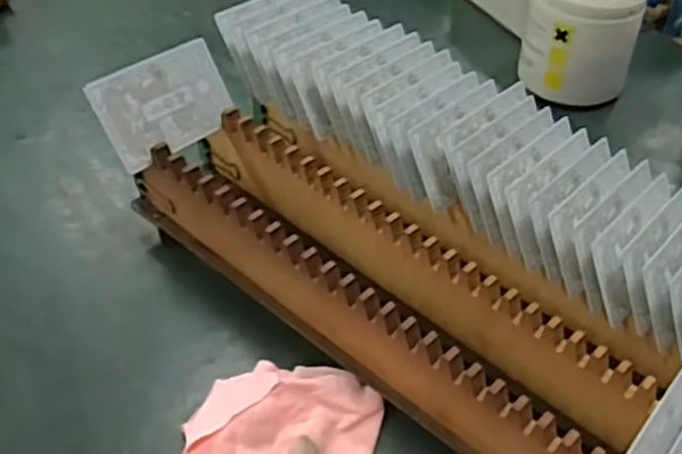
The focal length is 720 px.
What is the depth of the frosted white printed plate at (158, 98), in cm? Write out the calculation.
Edges: (104, 132), (220, 75)
True size ≈ 7.9 cm
Apparent size = √((220 − 104)² + (132 − 75)²) = 129 px
Depth = focal length × true size / apparent size = 720 × 7.9 / 129 = 44.1 cm
